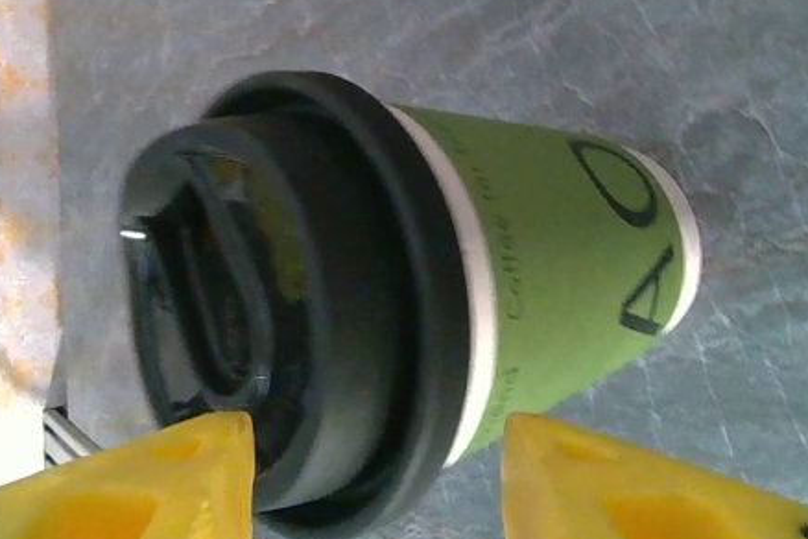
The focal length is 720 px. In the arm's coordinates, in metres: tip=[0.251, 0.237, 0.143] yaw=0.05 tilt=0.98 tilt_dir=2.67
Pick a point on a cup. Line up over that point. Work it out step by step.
Cup: at (519, 266)
Spot straight below the gripper: (803, 313)
Offset right in the picture ≈ -0.014 m
Offset up in the picture ≈ 0.018 m
Picture right, in the arm's axes = (cos(yaw), sin(yaw)) = (cos(0.05), sin(0.05)) = (0.999, 0.050)
Picture up, in the arm's axes = (-sin(yaw), cos(yaw)) = (-0.050, 0.999)
Move = offset right · picture right + offset up · picture up = -0.014 · (0.999, 0.050) + 0.018 · (-0.050, 0.999) = (-0.015, 0.017) m
Target = tip + move = (0.251, 0.237) + (-0.015, 0.017) = (0.236, 0.254) m
Length of the move = √((-0.015)² + 0.017²) = 0.023 m
Lined up to begin with (within 0.02 m)? 0.023 ≥ 0.02, so no
